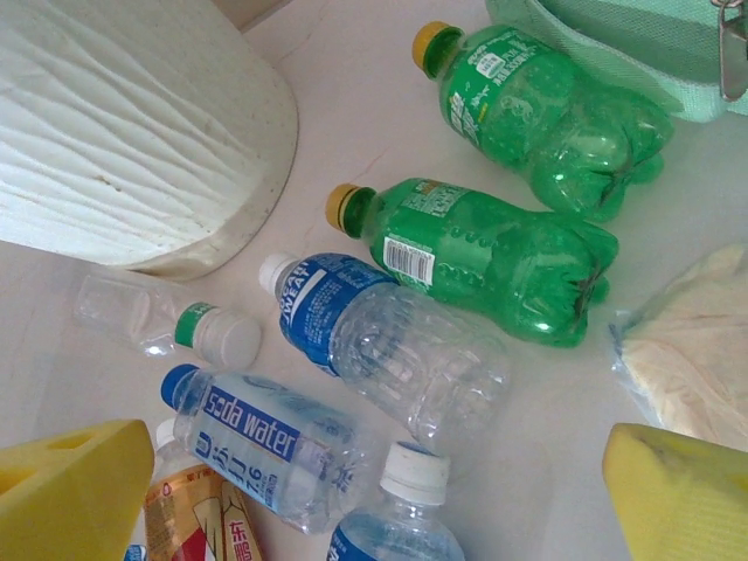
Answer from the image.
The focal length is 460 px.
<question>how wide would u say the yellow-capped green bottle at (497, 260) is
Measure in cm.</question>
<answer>5.5cm</answer>
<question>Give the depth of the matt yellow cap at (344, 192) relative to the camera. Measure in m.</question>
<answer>0.278m</answer>
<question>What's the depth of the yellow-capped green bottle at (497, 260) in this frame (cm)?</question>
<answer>20.2cm</answer>
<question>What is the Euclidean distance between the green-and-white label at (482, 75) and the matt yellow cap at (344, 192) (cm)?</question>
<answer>10.0cm</answer>
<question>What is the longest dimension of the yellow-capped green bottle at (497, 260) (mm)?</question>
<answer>158mm</answer>
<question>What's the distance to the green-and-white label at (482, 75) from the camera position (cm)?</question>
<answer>22.8cm</answer>
